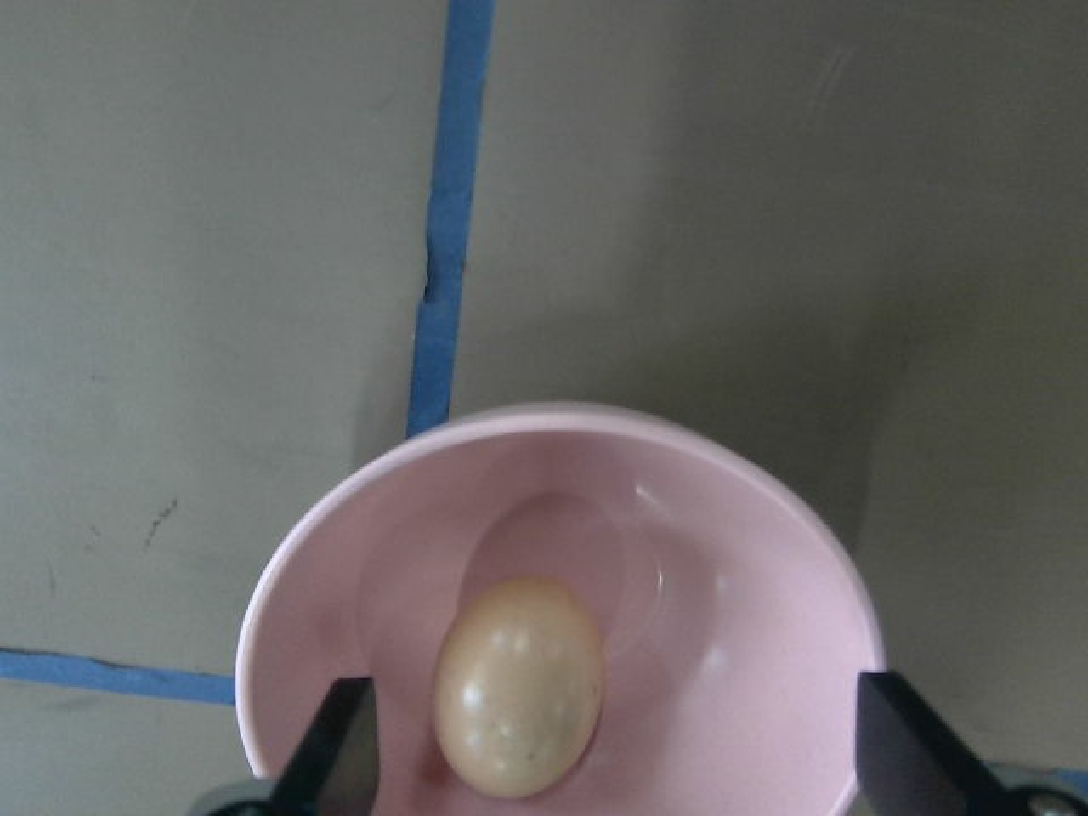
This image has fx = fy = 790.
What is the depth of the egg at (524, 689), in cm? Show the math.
Real size ≈ 4.3 cm
Edge pixels: (436, 679), (603, 698)
Size in pixels = √((603 − 436)² + (698 − 679)²) = 168 px
Depth = focal length × real size ÷ size in pixels = 790 × 4.3 ÷ 168 = 20.2 cm
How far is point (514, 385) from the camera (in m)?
0.20
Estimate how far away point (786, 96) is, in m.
0.18
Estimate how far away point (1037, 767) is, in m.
0.24
